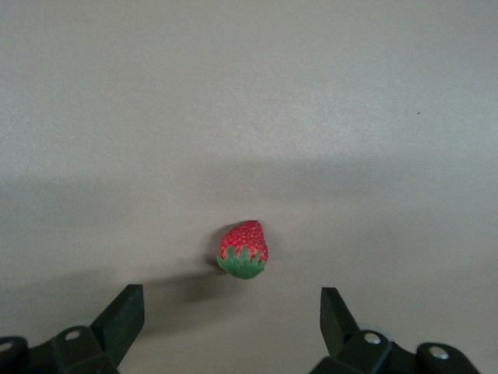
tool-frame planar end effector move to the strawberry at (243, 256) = Right: 5 millimetres / up: 22 millimetres
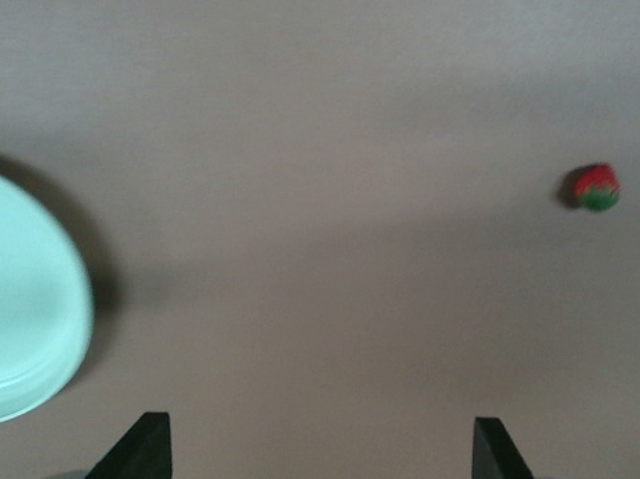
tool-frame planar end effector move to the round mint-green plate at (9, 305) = Left: 232 millimetres / up: 7 millimetres
